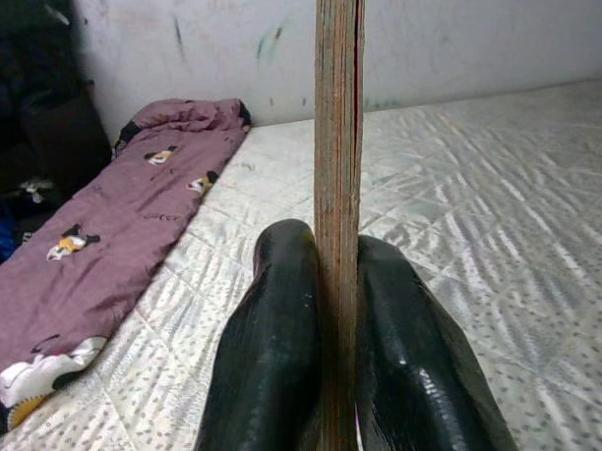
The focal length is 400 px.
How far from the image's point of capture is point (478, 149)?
3.328 ft

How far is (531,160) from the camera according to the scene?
92.0cm

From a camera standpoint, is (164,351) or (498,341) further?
(164,351)

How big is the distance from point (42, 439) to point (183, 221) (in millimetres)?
505

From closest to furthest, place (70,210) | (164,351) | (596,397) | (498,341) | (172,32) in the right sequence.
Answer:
(596,397) < (498,341) < (164,351) < (70,210) < (172,32)

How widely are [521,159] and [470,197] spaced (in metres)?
0.222

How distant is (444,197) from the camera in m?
0.845

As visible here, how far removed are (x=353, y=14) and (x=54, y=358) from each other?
66.3 centimetres

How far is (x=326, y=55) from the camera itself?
3.19 inches

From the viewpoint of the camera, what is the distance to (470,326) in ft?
1.800

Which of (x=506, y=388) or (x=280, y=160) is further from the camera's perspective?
(x=280, y=160)

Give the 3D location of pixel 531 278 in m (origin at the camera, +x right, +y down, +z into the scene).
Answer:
(0.351, 0.081, 0.607)

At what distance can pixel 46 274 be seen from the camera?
0.832 metres

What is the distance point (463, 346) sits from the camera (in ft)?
0.210

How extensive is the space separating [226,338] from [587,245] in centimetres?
76.0

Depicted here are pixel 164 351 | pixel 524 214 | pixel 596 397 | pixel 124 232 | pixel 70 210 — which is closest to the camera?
pixel 596 397

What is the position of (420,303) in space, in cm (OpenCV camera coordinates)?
(2.0, 1.3, 6.6)

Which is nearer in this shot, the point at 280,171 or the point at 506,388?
the point at 506,388

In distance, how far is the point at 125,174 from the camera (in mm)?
1207

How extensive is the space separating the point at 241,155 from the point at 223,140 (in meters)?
0.105

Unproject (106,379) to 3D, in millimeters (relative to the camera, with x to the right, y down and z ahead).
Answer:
(-284, 226, 585)

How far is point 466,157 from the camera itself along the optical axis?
3.238 ft

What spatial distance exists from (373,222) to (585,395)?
17.54 inches
